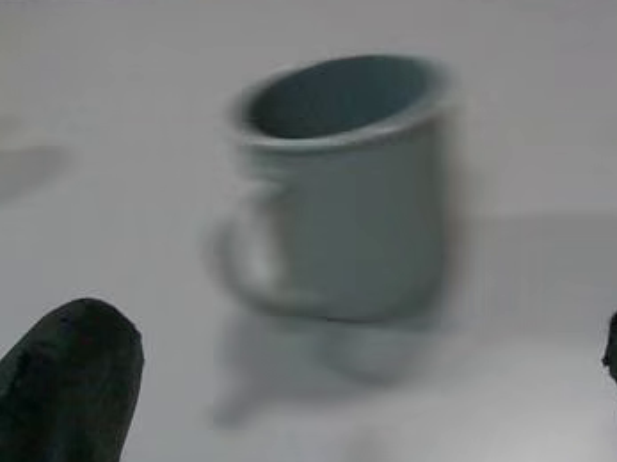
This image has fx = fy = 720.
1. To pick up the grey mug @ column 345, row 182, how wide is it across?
Maybe 0.077 m.
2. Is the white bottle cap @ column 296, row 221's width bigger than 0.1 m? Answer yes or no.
I can't find the white bottle cap in this picture.
